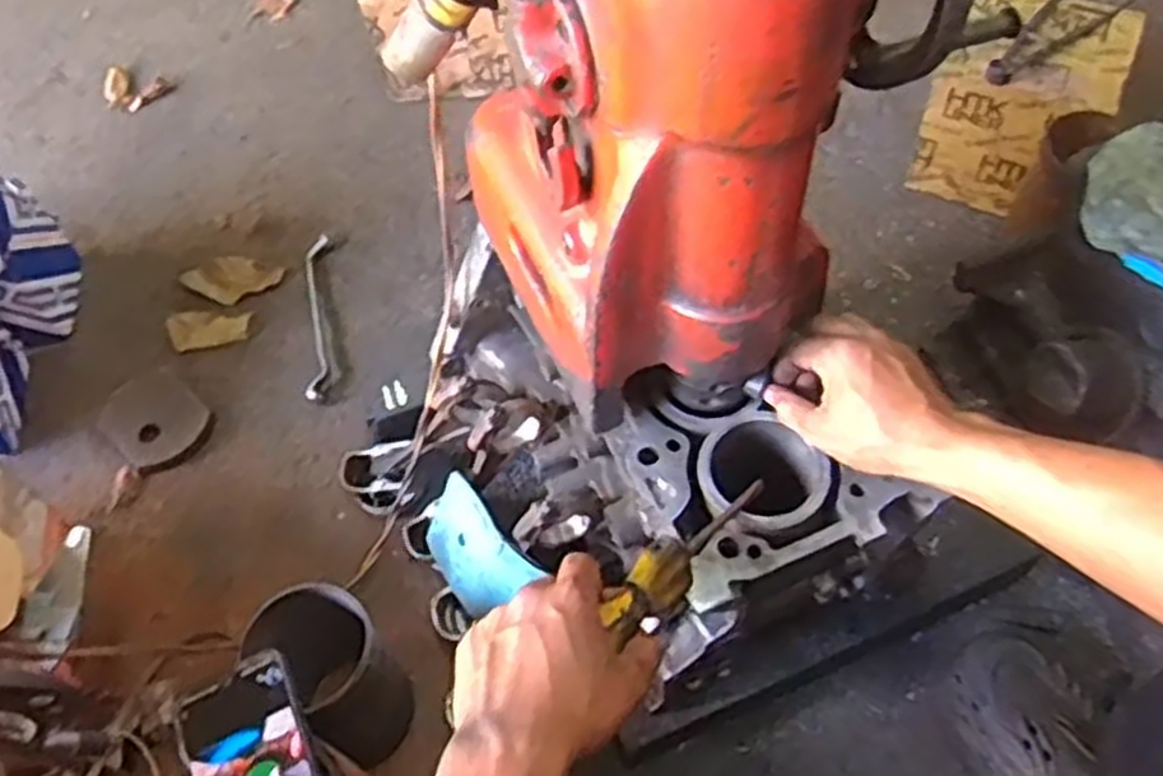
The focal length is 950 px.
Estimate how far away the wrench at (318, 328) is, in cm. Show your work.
Opposite edges: (318, 236), (319, 402)
Actual size across the line of sight: about 18.4 cm
Size in the image = sqrt((319 - 318)^2 + (402 - 236)^2) = 166 px
Distance = focal length * actual size / size in the image = 950 * 18.4 / 166 = 105.3 cm
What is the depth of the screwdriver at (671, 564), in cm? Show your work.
Opposite edges: (760, 479), (616, 648)
Actual size across the line of sight: about 13.7 cm
Size in the image = sqrt((760 - 616)^2 + (648 - 479)^2) = 222 px
Distance = focal length * actual size / size in the image = 950 * 13.7 / 222 = 58.6 cm
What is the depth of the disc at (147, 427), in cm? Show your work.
Opposite edges: (117, 452), (191, 388)
Actual size across the line of sight: about 10.2 cm
Size in the image = sqrt((191 - 117)^2 + (452 - 388)^2) = 98 px
Distance = focal length * actual size / size in the image = 950 * 10.2 / 98 = 98.9 cm
